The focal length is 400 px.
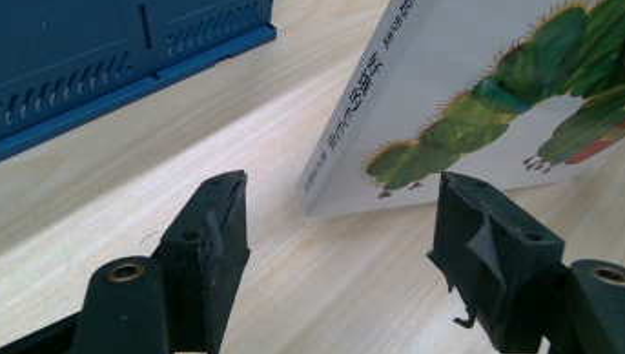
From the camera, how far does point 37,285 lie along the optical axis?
15.0cm

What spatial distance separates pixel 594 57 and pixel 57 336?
6.47 inches

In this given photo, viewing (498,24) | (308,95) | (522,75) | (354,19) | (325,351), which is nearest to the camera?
(498,24)

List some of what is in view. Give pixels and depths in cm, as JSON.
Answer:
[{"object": "book", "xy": [505, 73], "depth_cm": 12.5}]

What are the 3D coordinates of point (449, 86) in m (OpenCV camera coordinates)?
(0.042, -0.028, 0.121)

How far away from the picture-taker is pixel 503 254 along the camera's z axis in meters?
0.077

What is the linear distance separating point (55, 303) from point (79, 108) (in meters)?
0.094

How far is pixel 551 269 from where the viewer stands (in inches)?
2.86

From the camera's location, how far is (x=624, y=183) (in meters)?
0.241

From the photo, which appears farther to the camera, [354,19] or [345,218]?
[354,19]

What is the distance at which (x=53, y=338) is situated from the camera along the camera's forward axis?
61mm

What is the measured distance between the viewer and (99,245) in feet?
0.533

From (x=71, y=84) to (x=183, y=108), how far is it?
52 millimetres

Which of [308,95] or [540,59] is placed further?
[308,95]

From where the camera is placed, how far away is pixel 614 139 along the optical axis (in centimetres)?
19.8

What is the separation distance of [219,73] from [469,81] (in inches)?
5.96

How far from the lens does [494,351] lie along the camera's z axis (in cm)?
16.9

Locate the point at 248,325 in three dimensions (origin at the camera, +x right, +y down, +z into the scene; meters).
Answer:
(-0.025, 0.059, 0.156)
